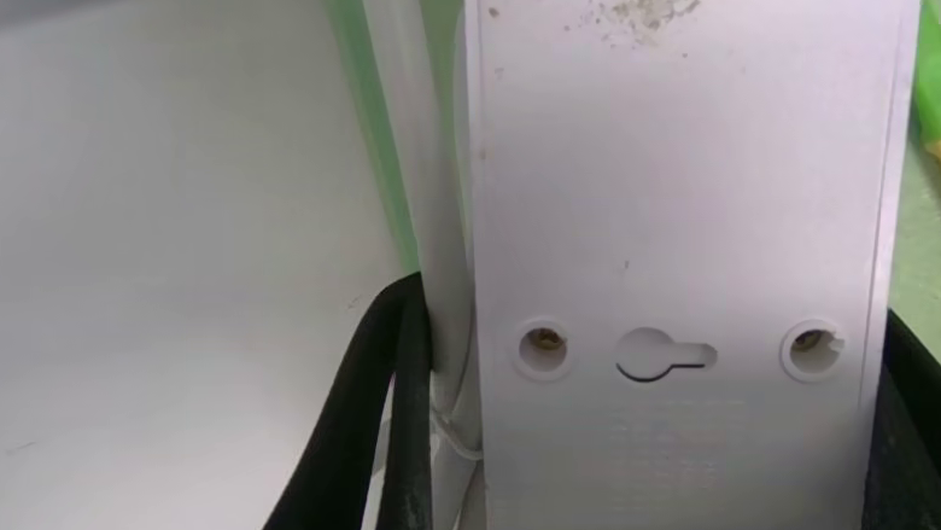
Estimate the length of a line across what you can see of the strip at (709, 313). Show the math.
True size ≈ 5.3 cm
Endpoints: (474, 313), (886, 313)
Apparent size = 886 - 474 = 412 px
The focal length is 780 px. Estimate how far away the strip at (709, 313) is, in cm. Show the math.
Depth = focal length × true size / apparent size = 780 × 5.3 / 412 = 10.0 cm
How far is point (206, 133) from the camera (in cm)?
23.8
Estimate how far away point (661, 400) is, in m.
0.103
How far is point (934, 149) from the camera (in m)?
0.218
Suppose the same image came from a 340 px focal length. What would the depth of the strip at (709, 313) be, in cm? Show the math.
Depth = focal length × true size / apparent size = 340 × 5.3 / 412 = 4.4 cm
